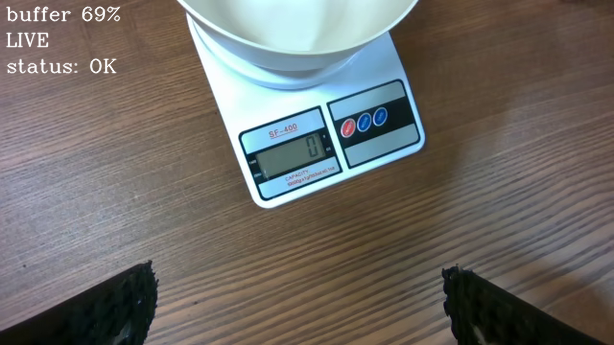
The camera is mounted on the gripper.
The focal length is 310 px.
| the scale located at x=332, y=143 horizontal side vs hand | Right. |
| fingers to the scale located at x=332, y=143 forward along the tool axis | 0.16 m. |
